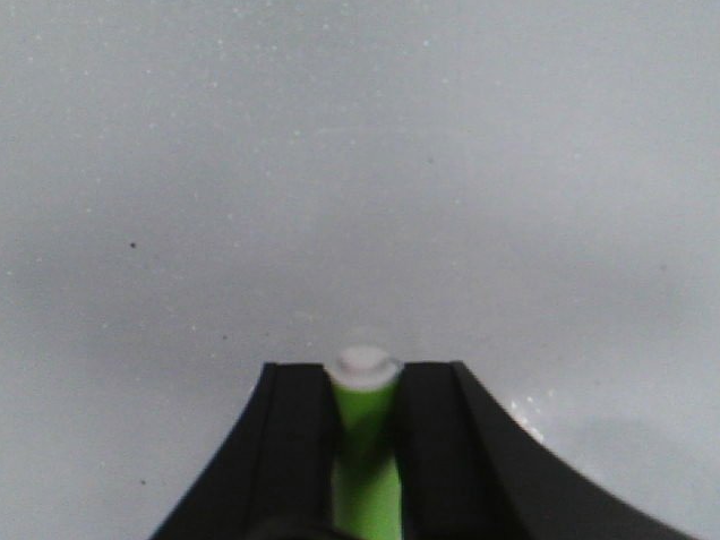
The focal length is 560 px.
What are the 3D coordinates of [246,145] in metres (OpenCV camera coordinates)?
(-0.025, -0.028, 0.123)

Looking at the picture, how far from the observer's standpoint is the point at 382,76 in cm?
11.8

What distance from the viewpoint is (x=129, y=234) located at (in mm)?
128

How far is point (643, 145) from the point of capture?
11.8 centimetres

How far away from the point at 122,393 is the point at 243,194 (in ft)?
0.188

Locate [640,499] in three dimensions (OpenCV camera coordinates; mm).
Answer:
(65, 53, 133)

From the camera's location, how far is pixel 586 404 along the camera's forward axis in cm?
12.9

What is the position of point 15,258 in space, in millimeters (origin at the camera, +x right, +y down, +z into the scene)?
(-81, -3, 131)

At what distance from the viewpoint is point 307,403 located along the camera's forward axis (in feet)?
0.320

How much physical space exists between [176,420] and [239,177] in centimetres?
6.1

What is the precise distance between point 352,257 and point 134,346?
0.186ft

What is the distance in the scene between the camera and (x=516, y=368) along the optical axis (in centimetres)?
12.9

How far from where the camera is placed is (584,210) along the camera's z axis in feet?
0.398

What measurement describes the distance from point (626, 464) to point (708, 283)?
4.5 cm

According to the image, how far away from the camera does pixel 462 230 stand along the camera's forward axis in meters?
0.124

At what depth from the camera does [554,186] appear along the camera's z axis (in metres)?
0.121

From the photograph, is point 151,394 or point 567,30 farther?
point 151,394

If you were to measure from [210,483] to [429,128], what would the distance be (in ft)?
0.266

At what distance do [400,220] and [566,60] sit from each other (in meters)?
0.047
